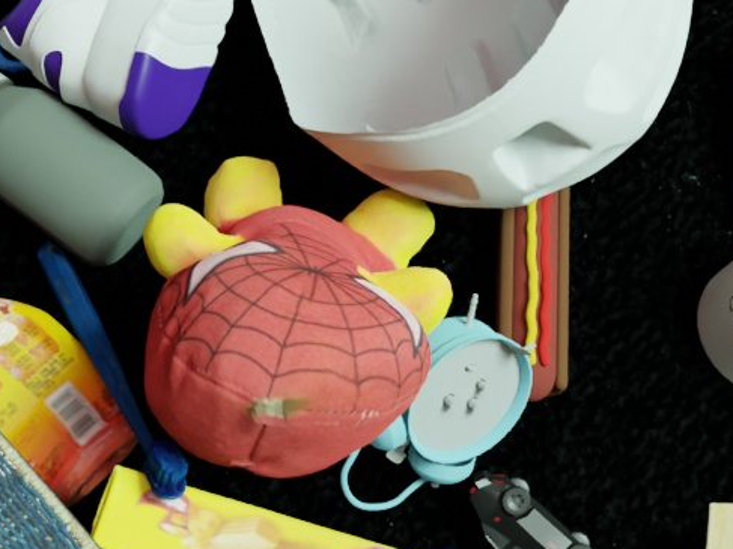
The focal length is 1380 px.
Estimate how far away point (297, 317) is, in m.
0.61
